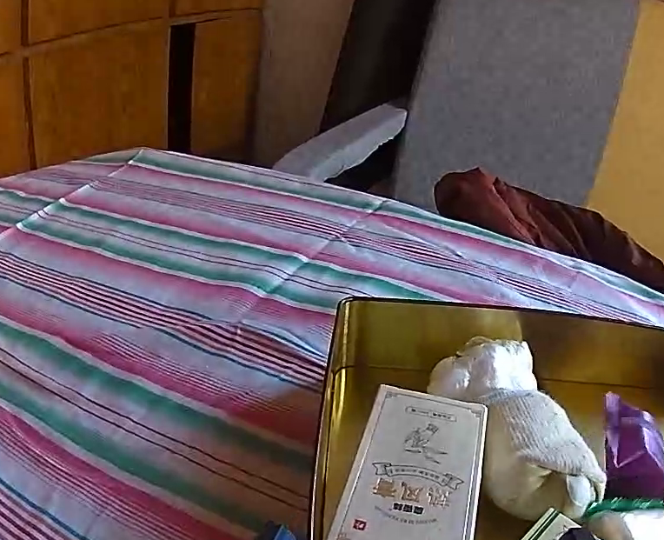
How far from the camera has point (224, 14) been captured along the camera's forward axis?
1.161 metres

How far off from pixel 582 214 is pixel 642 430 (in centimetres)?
41.0

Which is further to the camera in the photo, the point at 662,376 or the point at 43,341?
the point at 43,341

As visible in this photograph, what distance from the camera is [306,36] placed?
4.330 ft

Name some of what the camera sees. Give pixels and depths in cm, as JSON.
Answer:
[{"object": "maroon cloth", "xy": [567, 230], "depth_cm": 57.9}, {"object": "tablecloth", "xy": [80, 352], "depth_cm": 33.3}]

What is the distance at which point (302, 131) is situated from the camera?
1419 mm

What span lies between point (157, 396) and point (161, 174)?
1.233ft

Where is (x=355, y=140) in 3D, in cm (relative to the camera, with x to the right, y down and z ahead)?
(3.2, -20.2, 81.4)

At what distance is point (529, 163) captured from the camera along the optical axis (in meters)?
0.943

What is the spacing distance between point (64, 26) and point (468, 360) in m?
0.856

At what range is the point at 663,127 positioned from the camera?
0.821 metres

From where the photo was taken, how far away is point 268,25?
4.403 ft

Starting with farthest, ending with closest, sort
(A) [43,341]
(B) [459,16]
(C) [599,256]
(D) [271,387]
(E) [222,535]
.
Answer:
(B) [459,16], (C) [599,256], (A) [43,341], (D) [271,387], (E) [222,535]

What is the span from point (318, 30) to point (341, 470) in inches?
50.31

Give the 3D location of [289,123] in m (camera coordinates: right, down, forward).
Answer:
(-0.123, -0.402, 1.427)

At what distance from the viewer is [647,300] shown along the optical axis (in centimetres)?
43.1

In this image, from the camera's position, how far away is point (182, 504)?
236 millimetres

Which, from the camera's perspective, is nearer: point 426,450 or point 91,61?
point 426,450
